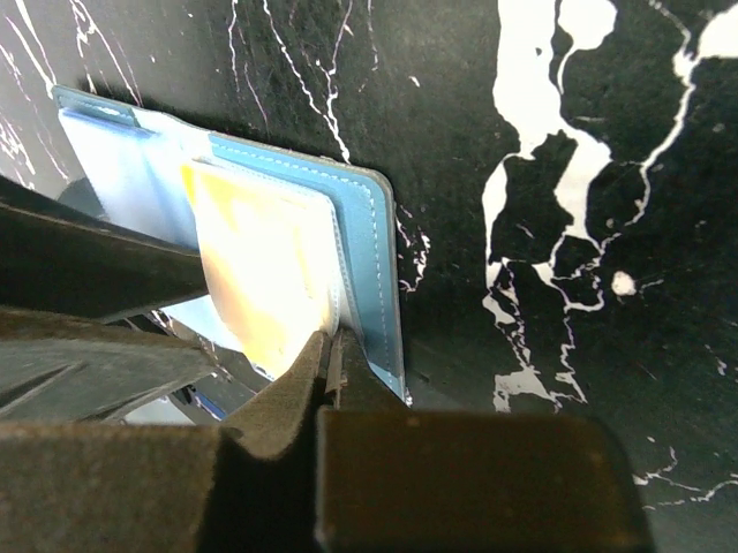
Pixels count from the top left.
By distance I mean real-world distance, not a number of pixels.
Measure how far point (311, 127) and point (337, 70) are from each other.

roughly 0.017 m

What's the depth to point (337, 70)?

roughly 0.101 m

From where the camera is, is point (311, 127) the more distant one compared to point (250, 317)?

no

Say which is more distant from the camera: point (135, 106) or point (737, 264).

point (135, 106)

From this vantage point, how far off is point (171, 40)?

roughly 0.132 m

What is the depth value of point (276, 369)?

roughly 0.186 m

